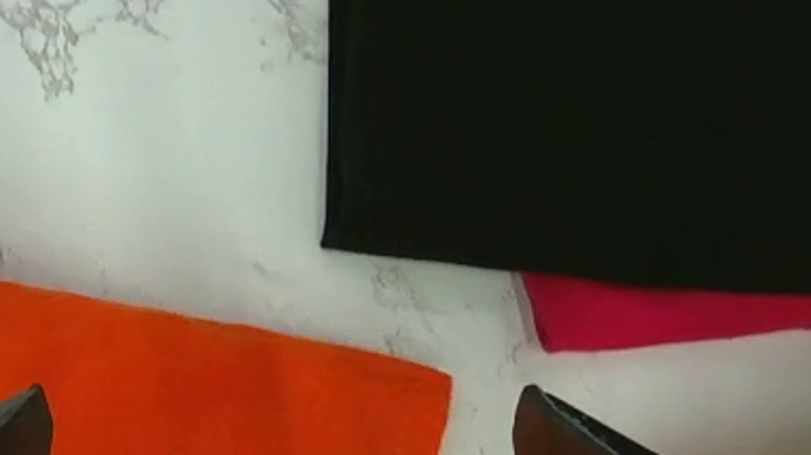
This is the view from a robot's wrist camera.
Query: How far should the hand move laterally to line up with the red shirt at (718,314) (inches)?
Result: 7.0 in right to line up with the red shirt at (718,314).
Query: Range to the red shirt at (718,314) (inches)?
Result: 13.2 in from the camera.
